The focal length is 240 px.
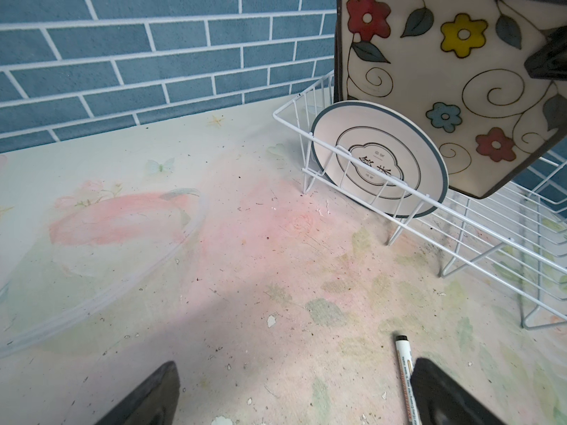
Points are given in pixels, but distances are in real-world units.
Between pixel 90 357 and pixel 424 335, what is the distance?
36.1cm

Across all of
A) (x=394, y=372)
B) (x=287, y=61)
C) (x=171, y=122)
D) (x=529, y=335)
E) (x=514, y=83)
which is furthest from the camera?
(x=287, y=61)

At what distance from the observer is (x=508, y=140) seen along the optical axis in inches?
9.03

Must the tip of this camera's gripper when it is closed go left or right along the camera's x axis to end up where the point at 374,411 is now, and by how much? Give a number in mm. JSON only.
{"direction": "right", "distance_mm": 88}

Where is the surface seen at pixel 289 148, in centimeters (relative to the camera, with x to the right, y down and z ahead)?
(1.2, -10.8, 45.4)

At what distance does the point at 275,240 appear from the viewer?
1.088ft

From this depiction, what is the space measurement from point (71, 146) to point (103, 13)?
0.19 meters

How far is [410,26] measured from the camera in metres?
0.23

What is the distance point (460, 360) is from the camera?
0.833 feet

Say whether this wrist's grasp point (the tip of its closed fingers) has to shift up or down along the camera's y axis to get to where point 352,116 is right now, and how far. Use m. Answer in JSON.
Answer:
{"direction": "up", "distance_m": 0.157}

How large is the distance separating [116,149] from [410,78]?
0.43 meters

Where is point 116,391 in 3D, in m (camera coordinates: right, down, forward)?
(-0.156, 0.156, 0.217)

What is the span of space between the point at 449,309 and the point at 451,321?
16 mm

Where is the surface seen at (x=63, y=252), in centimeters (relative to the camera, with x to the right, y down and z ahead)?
(-26.4, 4.6, 29.7)

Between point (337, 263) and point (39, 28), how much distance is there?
487 millimetres

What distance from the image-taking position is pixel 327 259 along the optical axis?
1.049 feet

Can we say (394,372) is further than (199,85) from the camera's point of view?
No

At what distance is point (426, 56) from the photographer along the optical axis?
234 mm

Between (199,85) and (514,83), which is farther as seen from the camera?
(199,85)

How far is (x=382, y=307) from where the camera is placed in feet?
0.93

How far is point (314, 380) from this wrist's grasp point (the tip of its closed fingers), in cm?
17.9

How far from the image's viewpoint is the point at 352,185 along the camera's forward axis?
0.35 meters

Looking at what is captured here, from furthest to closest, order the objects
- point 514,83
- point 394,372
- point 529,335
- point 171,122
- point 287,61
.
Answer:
point 287,61
point 171,122
point 529,335
point 394,372
point 514,83

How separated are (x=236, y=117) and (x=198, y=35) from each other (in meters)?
0.13

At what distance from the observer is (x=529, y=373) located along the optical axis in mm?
252

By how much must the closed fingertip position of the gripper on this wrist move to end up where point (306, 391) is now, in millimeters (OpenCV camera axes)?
(20, 111, 137)

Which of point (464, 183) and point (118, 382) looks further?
point (464, 183)
